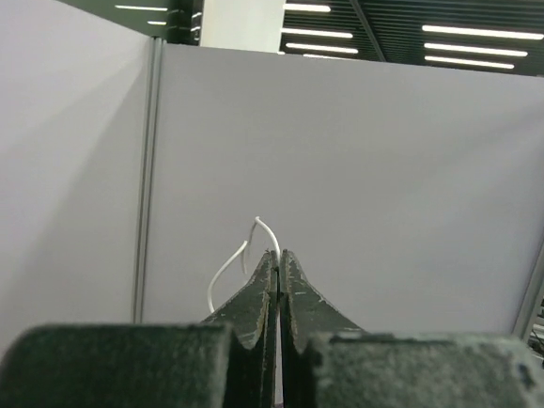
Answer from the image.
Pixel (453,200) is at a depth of 0.80 metres.
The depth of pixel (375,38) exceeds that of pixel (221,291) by 2.16 metres.
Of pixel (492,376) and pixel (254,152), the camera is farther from pixel (254,152).
